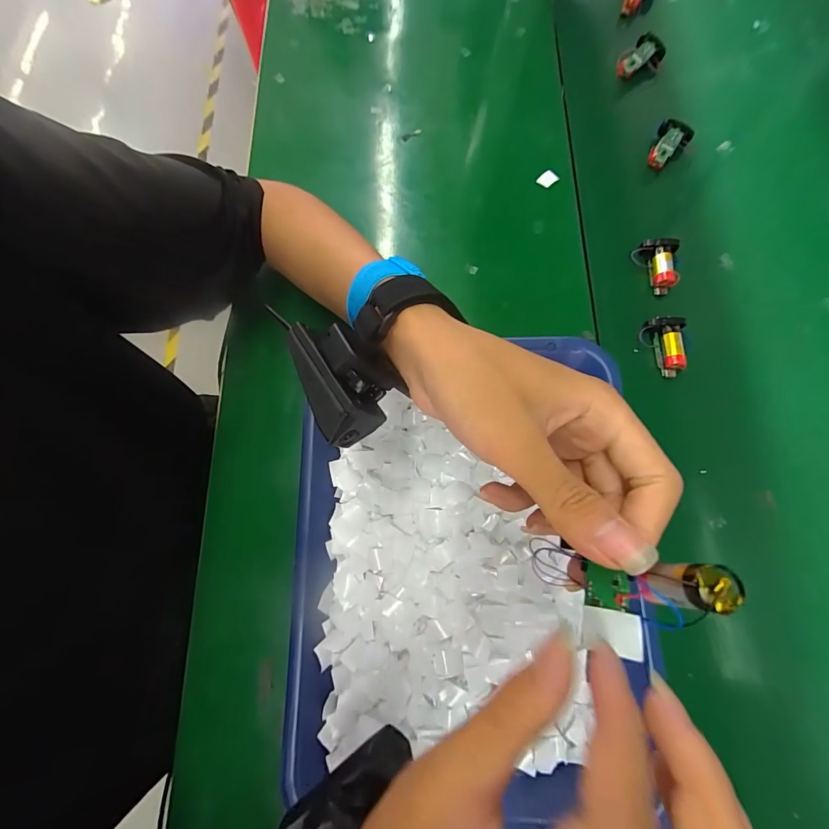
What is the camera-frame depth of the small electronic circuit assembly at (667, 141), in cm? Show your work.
Opposite edges: (683, 122), (649, 168)
Physical size across the line of sight ≈ 5.9 cm
Size in the image = √((683 − 649)² + (168 − 122)²) = 57 px
Focal length ≈ 400 px
Distance from the camera = focal length × physical size / size in the image = 400 × 5.9 / 57 = 41.4 cm
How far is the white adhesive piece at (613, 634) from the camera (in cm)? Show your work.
Opposite edges: (581, 634), (643, 634)
Physical size across the line of sight ≈ 2.3 cm
Size in the image = 643 − 581 = 62 px
Distance from the camera = focal length × physical size / size in the image = 400 × 2.3 / 62 = 14.8 cm
